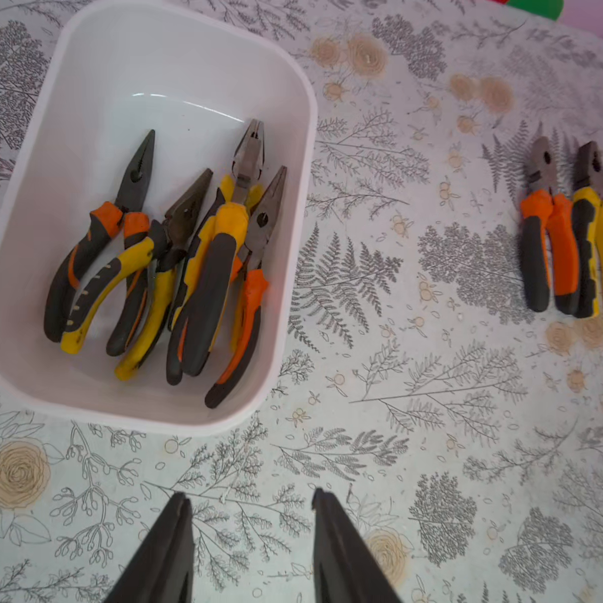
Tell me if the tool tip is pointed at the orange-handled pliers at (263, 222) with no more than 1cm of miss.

No.

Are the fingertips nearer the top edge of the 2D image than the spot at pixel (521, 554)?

Yes.

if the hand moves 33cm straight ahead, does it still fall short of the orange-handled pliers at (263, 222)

No.

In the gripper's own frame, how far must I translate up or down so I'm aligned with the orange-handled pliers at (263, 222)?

Up by 3.3cm.

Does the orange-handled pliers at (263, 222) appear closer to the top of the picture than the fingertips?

Yes.

